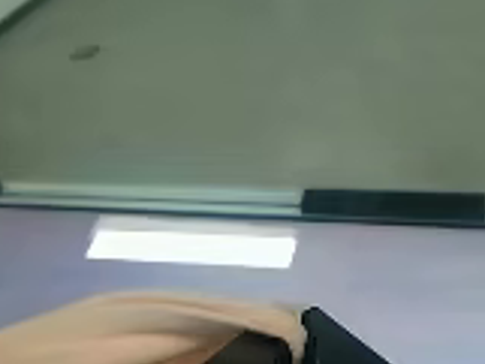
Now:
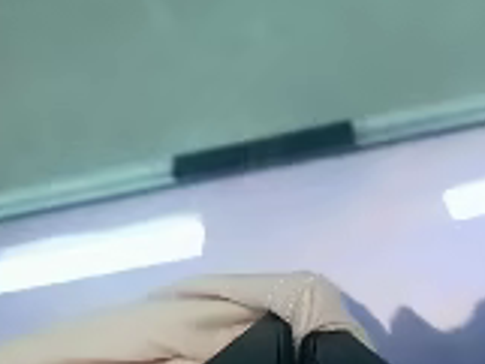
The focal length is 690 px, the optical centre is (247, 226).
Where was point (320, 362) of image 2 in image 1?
on the gripper
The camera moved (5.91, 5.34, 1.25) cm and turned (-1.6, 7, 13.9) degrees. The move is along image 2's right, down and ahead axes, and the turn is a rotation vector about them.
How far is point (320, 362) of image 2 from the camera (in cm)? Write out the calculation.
Match in image 1: it moves with the camera, so can't triangulate
Estimated depth ≈ 13.3 cm
